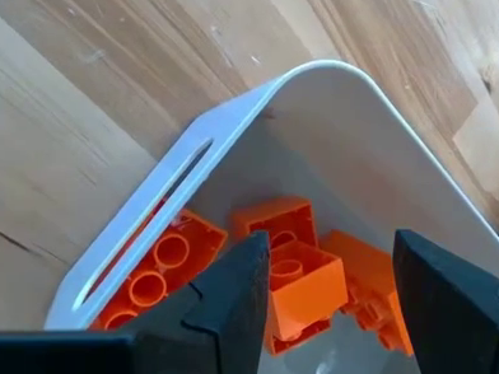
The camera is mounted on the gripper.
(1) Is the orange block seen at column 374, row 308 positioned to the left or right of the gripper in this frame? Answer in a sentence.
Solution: From the hand's current position, the orange block seen at column 374, row 308 is to the right.
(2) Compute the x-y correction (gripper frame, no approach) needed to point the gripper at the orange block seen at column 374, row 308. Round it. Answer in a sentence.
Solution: To center the orange block seen at column 374, row 308 on the tool axis, the gripper moves 2 centimetres to the right and 5 centimetres down.
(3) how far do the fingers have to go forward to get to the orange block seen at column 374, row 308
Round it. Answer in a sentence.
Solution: To be level with the orange block seen at column 374, row 308, the gripper must still advance 4 centimetres.
